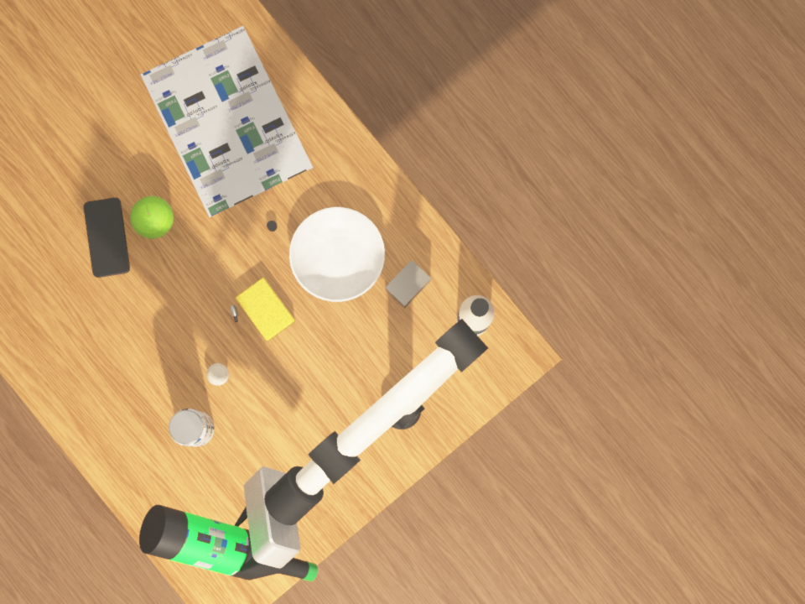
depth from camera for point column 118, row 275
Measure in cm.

Approximately 271 centimeters

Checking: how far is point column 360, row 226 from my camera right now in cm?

Approximately 270 centimeters

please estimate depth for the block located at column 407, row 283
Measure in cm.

Approximately 265 centimeters

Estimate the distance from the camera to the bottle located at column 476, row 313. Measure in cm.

Approximately 247 centimeters

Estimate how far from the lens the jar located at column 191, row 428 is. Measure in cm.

Approximately 253 centimeters

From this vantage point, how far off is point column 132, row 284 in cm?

Approximately 270 centimeters

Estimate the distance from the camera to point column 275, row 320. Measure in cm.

Approximately 267 centimeters

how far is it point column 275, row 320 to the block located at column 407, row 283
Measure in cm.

Approximately 25 centimeters

